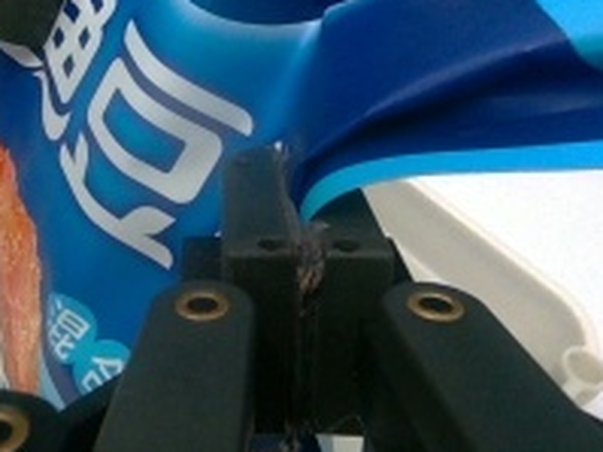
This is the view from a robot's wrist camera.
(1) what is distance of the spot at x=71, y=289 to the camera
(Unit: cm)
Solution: Maybe 13.3 centimetres.
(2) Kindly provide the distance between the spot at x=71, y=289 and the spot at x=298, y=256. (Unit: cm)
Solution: approx 7.2 centimetres
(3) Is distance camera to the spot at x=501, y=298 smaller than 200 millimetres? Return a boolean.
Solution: False
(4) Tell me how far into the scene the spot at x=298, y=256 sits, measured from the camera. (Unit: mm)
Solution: The spot at x=298, y=256 sits about 80 millimetres away.
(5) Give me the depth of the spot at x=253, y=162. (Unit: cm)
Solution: The spot at x=253, y=162 sits about 9.7 centimetres away.
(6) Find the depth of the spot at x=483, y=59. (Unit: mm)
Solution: Depth: 81 millimetres.
